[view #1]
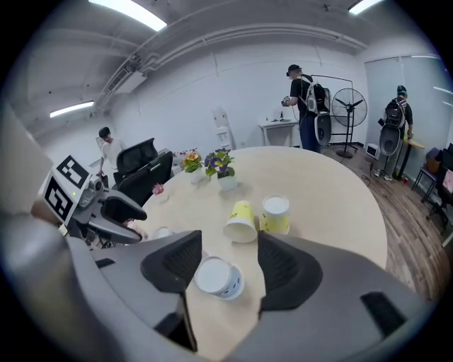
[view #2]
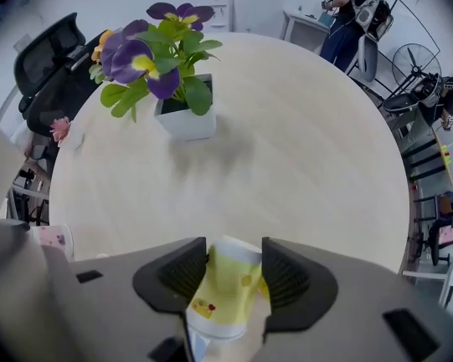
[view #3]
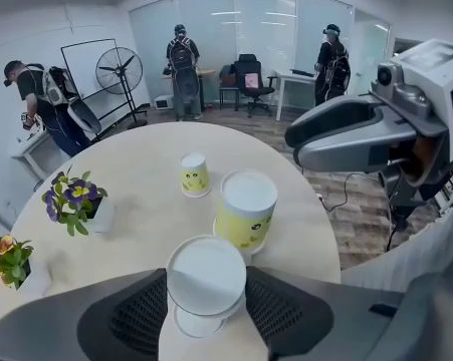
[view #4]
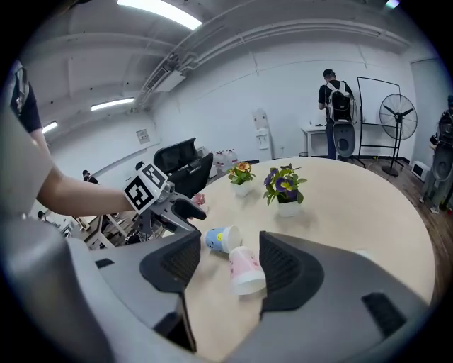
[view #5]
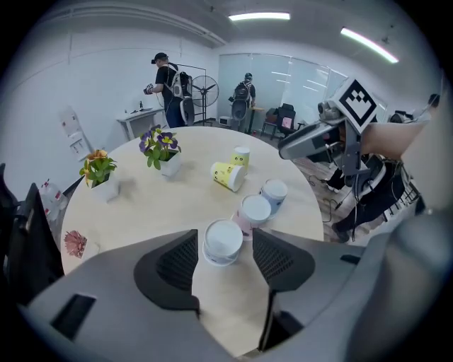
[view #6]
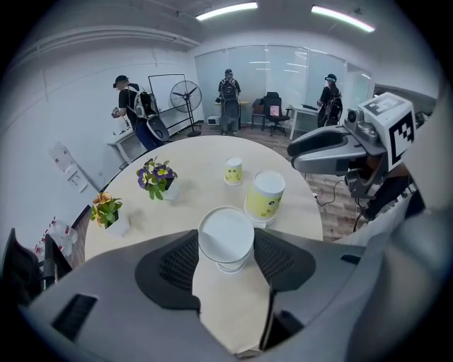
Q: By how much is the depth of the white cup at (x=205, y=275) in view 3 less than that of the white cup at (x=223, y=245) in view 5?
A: 0.045 m
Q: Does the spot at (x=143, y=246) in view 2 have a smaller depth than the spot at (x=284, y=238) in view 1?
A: No
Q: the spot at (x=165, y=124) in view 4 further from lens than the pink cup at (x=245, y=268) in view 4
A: Yes
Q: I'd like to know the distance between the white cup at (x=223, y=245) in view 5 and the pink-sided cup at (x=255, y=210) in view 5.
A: 0.077 m
